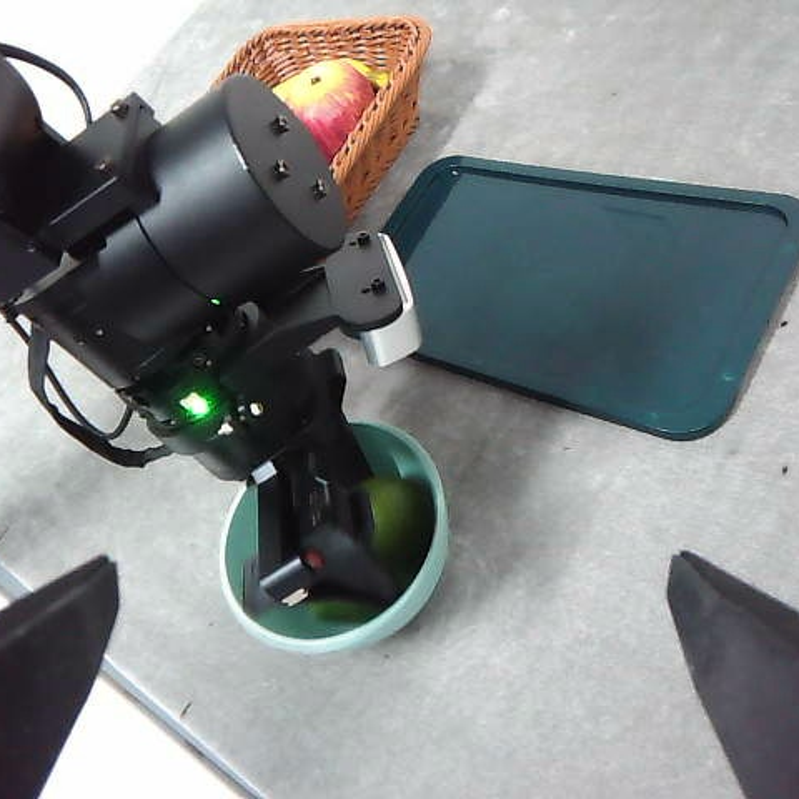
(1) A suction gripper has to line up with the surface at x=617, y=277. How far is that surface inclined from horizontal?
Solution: 1 degree
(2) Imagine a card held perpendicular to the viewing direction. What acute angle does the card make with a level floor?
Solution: 39 degrees
